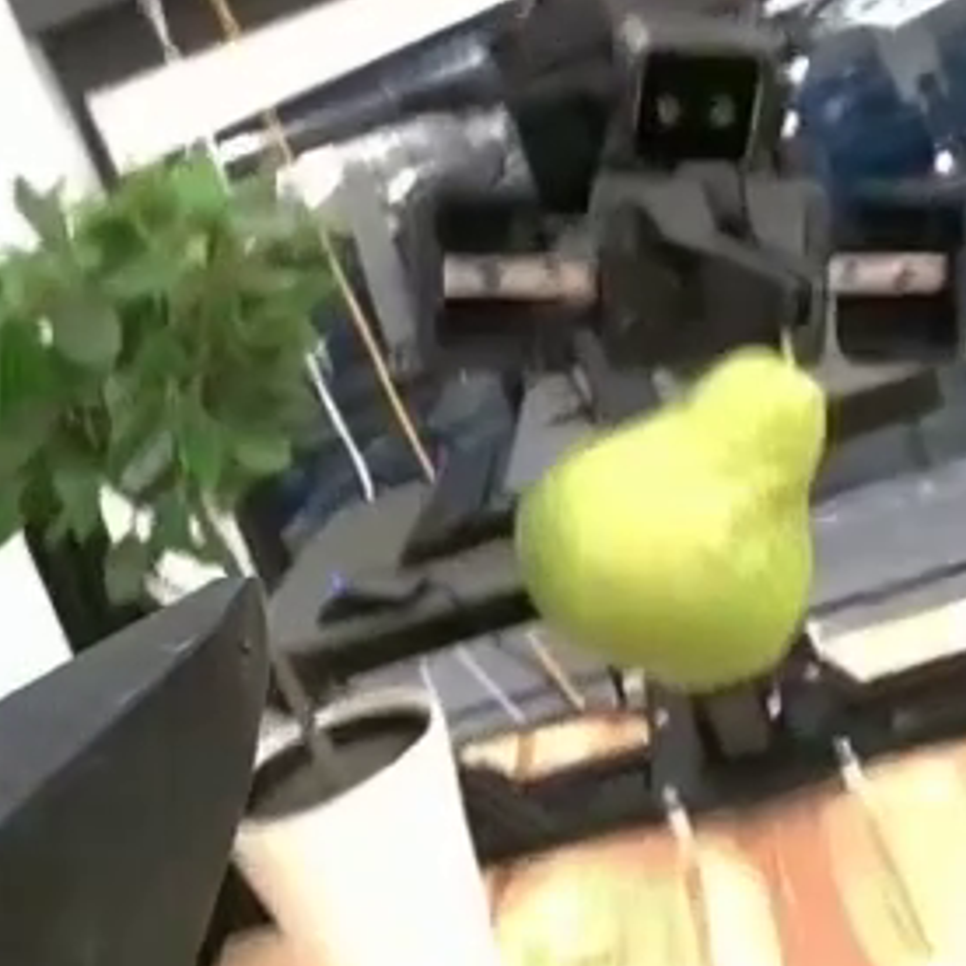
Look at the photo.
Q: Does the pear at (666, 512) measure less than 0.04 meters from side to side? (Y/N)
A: N.
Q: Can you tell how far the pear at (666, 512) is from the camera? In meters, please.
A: 0.279 meters.
